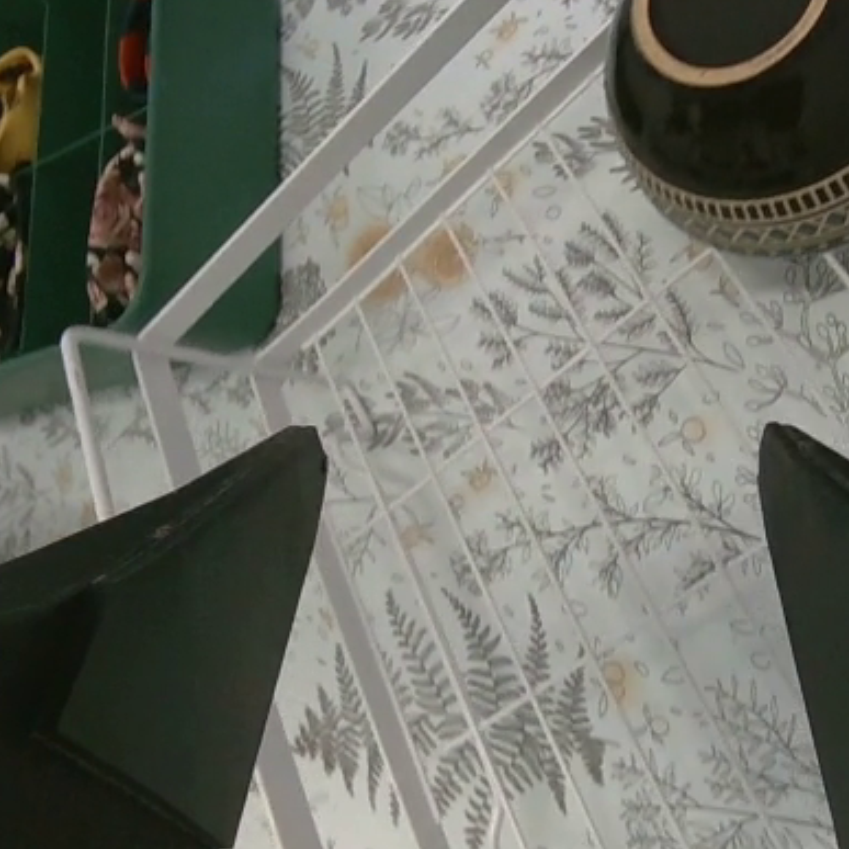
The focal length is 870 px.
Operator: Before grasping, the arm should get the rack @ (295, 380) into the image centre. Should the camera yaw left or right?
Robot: left
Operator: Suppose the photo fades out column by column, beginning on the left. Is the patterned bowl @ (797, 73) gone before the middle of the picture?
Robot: no
